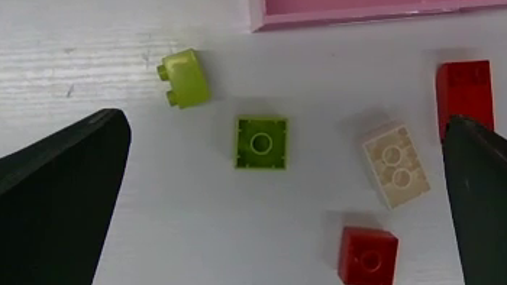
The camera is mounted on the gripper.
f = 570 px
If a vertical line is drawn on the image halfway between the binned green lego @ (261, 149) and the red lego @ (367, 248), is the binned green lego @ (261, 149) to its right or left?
left

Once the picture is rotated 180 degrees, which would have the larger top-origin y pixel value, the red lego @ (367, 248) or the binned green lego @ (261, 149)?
the binned green lego

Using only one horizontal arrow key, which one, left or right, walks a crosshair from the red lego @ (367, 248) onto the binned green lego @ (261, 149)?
left

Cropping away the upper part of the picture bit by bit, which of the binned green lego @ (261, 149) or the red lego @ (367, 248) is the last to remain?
the red lego

